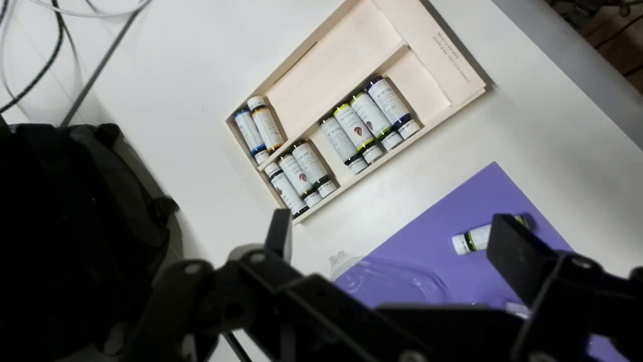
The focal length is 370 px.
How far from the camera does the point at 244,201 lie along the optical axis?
55.4 centimetres

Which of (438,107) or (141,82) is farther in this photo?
(141,82)

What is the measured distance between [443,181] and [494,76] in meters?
0.13

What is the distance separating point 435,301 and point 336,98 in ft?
0.91

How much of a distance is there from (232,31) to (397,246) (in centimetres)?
37.4

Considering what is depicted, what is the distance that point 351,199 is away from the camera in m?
0.49

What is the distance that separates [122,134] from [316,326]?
2.157ft

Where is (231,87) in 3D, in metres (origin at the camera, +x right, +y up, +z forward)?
(-0.133, 0.139, 0.536)

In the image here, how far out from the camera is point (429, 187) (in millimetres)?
446

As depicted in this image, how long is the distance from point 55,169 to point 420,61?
512 millimetres

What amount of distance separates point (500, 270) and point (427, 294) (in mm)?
327

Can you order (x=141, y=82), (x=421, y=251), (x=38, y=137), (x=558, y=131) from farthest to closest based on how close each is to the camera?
1. (x=141, y=82)
2. (x=38, y=137)
3. (x=421, y=251)
4. (x=558, y=131)

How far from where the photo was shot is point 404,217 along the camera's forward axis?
46.3 cm

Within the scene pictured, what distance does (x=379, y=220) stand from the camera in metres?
0.48

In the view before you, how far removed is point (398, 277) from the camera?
47.0cm

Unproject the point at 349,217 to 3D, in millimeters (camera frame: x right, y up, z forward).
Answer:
(35, -46, 491)

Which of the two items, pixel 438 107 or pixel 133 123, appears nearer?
pixel 438 107

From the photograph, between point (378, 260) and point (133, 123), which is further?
point (133, 123)

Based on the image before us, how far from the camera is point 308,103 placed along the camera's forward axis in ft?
1.62

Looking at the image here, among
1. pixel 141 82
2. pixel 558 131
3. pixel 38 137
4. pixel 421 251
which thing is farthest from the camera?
pixel 141 82

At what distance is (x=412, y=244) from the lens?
18.16 inches

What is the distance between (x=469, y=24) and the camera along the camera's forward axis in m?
0.41

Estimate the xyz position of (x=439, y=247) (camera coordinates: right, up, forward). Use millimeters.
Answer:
(142, -78, 448)
